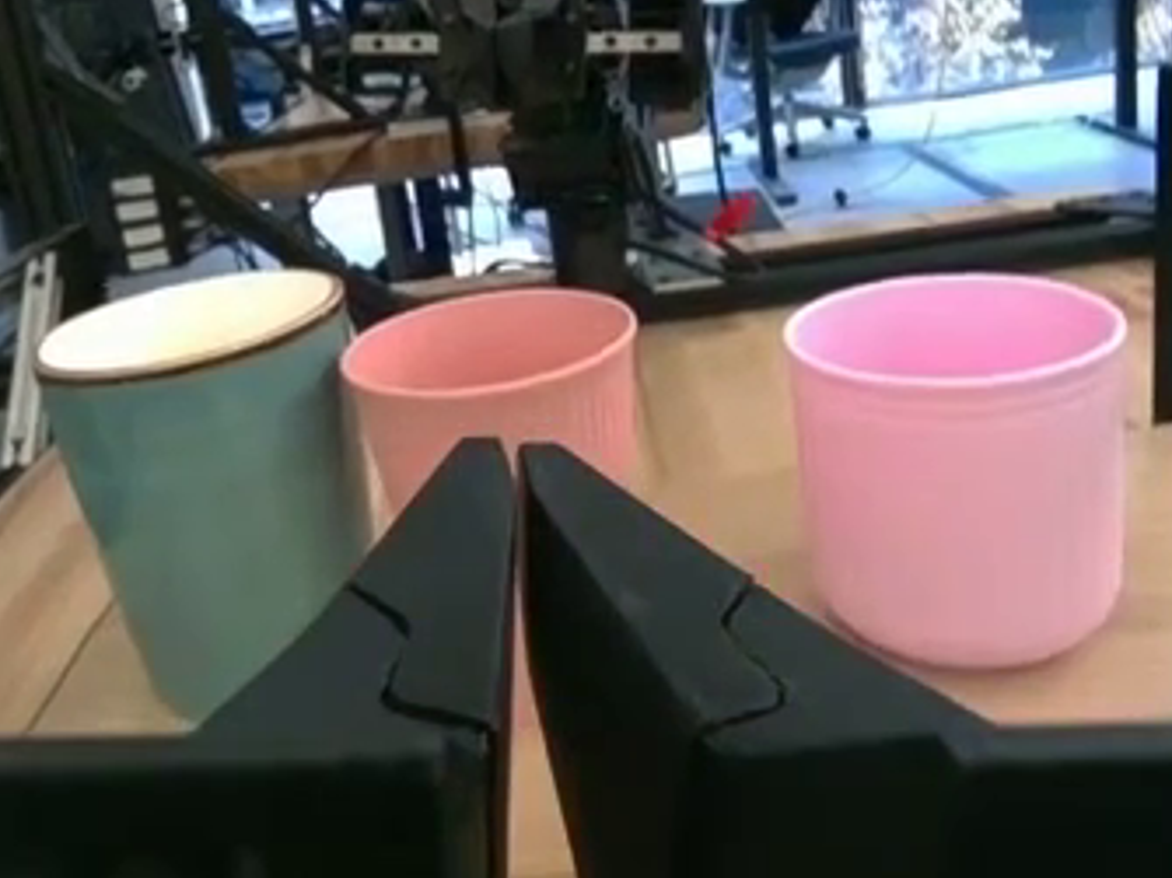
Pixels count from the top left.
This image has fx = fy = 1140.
In the real world, the longest dimension of the pink cup near (981, 456) is about 4in.
Relative to the camera, the pink cup near (981, 456) sits at a depth of 11in.
